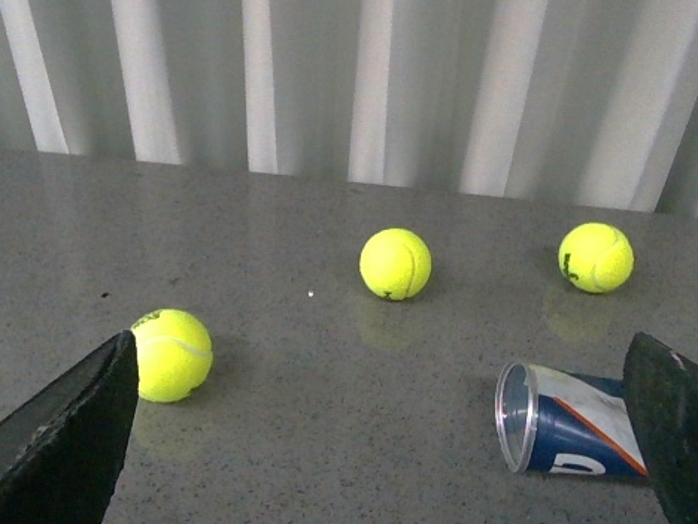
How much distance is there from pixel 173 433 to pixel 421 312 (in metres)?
0.25

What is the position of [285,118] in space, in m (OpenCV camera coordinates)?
(-0.079, -0.178, 0.732)

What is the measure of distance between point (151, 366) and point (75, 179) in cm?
41.8

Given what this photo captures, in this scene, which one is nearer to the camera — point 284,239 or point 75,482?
point 75,482

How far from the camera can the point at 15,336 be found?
48.9cm

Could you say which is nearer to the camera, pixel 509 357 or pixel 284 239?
pixel 509 357

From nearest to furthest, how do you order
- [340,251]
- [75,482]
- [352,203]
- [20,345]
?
[75,482] → [20,345] → [340,251] → [352,203]

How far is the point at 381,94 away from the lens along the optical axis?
70.4cm

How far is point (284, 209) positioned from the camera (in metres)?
0.70

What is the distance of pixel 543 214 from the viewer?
741mm

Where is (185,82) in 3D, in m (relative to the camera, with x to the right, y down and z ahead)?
(-0.205, -0.225, 0.729)

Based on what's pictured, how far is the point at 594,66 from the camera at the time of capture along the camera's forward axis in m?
0.68

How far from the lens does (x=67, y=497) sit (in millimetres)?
78

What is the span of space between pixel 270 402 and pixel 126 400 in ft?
1.21

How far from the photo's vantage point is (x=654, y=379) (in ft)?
0.31

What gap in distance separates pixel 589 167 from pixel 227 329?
49.9 cm

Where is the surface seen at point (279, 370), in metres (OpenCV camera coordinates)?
(-0.056, 0.087, 0.482)

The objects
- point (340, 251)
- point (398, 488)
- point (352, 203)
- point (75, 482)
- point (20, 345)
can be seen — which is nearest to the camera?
point (75, 482)

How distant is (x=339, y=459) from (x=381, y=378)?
0.09 meters

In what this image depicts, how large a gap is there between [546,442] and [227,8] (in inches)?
22.24

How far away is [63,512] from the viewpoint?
0.252ft

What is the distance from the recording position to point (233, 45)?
2.291ft

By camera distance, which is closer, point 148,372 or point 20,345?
point 148,372
